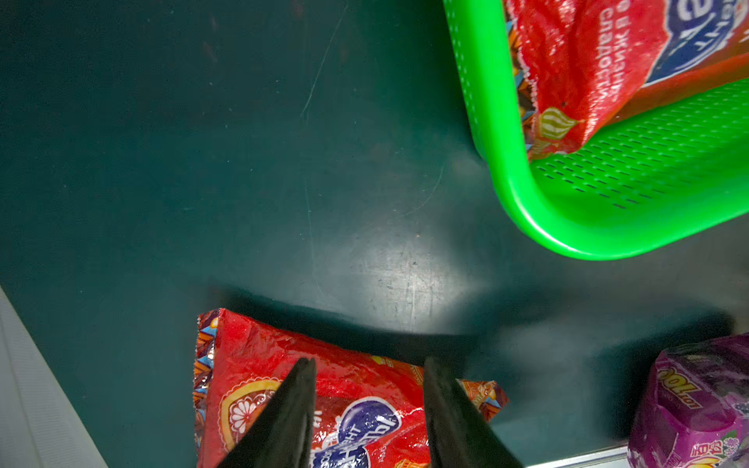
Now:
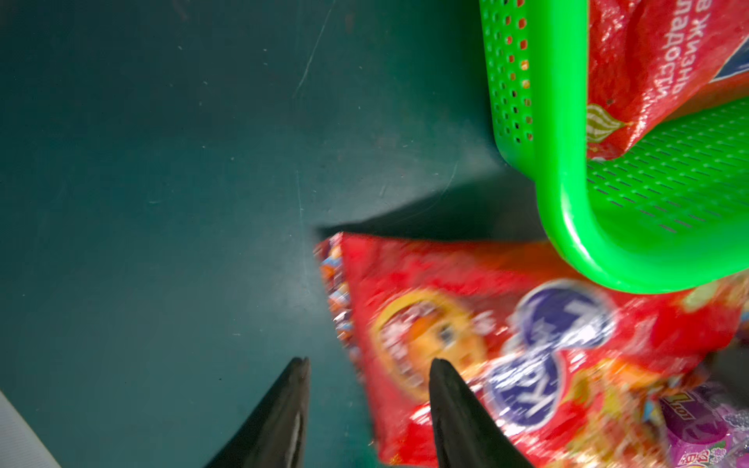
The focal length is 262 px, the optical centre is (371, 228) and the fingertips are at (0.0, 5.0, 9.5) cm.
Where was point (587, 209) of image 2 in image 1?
[532, 187]
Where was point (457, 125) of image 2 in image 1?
[440, 132]
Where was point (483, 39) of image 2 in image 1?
[453, 49]
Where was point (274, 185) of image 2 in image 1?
[286, 191]
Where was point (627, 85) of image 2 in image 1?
[575, 90]
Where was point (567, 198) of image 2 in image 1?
[513, 178]
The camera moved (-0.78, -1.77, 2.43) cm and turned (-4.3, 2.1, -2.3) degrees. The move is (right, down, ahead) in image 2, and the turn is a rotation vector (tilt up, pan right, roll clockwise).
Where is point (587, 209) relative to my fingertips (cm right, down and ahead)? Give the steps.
Match in image 1: (532, 187)
Lens distortion: small
Without the rotation = (532, 187) rotated by (4.3, -2.1, 2.3) degrees = (523, 174)
Shift in x = 523 - 587 = -64 px
Pixels from centre = 523 - 371 = 152 px
Depth = (focal length × move right - pixels from centre × move ahead) / shift = (262 × (-0.78) - 152 × 2.43) / (-64) = (-204.36 - 369.36) / (-64) = -573.72 / (-64) = 9.0 cm
Right of the camera = (x - centre x) × depth / focal length = (587 - 371) × 9.0 / 262 = 7.4 cm
Down from the camera = (y - centre y) × depth / focal length = (209 - 228) × 9.0 / 262 = -0.7 cm
Offset = (right, down, depth) - fingertips = (7.4, -0.7, 9.0) - (0.0, 5.0, 9.5) = (7.4, -5.7, -0.5) cm
Between the fingers? no
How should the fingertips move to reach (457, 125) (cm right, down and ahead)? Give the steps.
Match in image 1: (440, 132)
Lens distortion: small
Without the rotation = (440, 132) rotated by (4.3, -2.1, 2.3) degrees = (436, 113)
Shift in x = 436 - 457 = -21 px
Pixels from centre = 436 - 371 = 65 px
Depth = (focal length × move right - pixels from centre × move ahead) / shift = (262 × (-0.78) - 65 × 2.43) / (-21) = (-204.36 - 157.95) / (-21) = -362.31 / (-21) = 17.3 cm
Right of the camera ≈ 5.6 cm
Down from the camera ≈ -6.3 cm
Offset = (right, down, depth) - fingertips = (5.6, -6.3, 17.3) - (0.0, 5.0, 9.5) = (5.6, -11.3, 7.8) cm
Between the fingers? no
